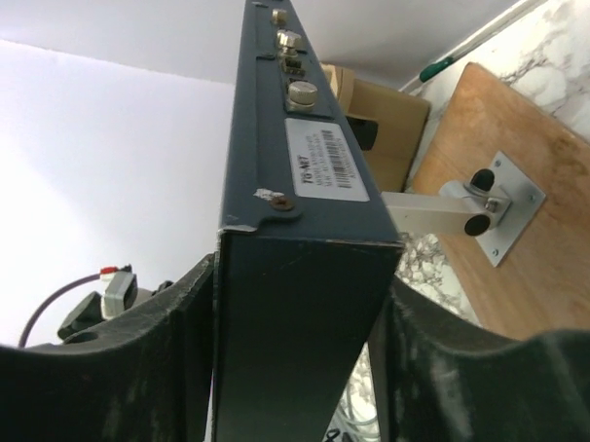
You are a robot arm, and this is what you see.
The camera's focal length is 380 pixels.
Question: Advance the TCP 130 mm along its approach direction: would it remain short of the wooden board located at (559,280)? Return a boolean.
Answer: False

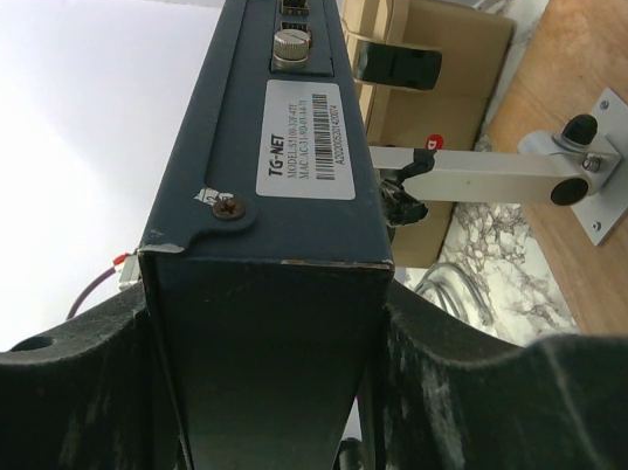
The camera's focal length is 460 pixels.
Question: Advance the TCP 100 mm along its approach direction: would it remain short of the wooden board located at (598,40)? Return a boolean.
Answer: True

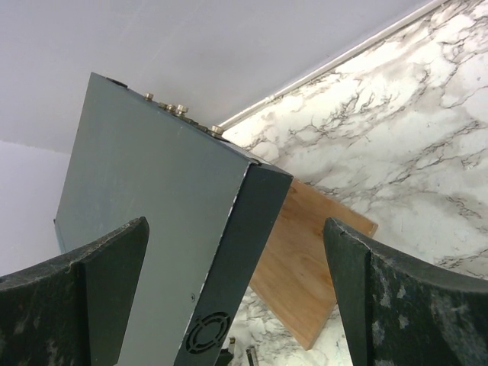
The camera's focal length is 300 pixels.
Question: Advance the TCP 300 mm along its approach direction: would it remain short of the wooden board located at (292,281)? Return a boolean.
Answer: False

